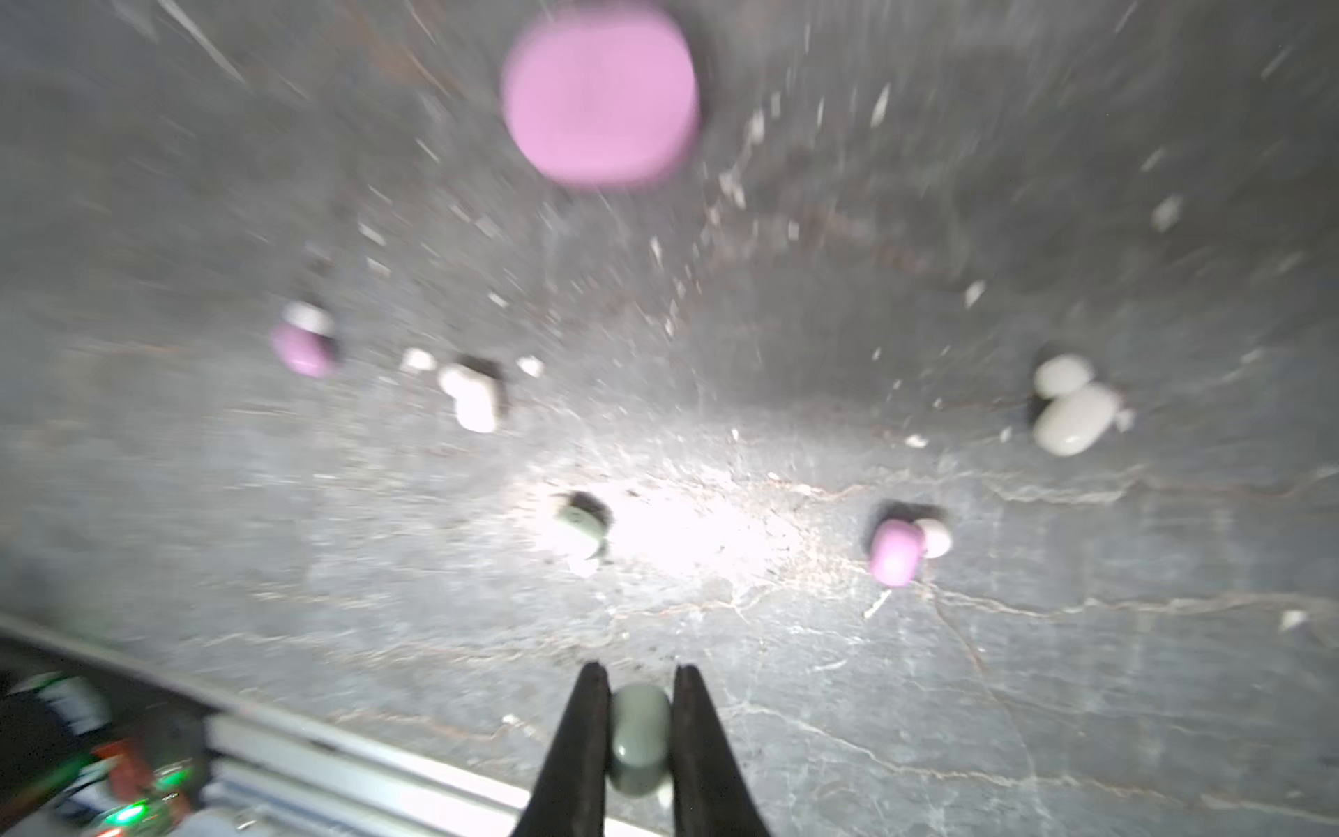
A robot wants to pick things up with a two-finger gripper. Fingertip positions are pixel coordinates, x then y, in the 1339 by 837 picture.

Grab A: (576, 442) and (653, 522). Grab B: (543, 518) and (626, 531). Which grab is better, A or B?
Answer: B

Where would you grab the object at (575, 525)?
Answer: [[543, 488], [621, 560]]

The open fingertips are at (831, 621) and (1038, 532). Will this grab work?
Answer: No

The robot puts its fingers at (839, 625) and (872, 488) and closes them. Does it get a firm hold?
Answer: No

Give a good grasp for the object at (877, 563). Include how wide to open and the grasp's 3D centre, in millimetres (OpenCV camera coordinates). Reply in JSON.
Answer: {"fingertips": [[866, 492], [933, 582]], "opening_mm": 38, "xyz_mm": [91, 39, 166]}

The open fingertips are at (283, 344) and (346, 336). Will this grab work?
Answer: Yes

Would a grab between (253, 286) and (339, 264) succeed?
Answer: No

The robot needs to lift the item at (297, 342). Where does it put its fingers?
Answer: [[302, 264], [324, 412]]

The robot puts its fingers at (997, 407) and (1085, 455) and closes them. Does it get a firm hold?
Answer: Yes

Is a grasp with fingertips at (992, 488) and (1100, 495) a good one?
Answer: No

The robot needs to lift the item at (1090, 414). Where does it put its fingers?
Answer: [[997, 507], [1140, 290]]

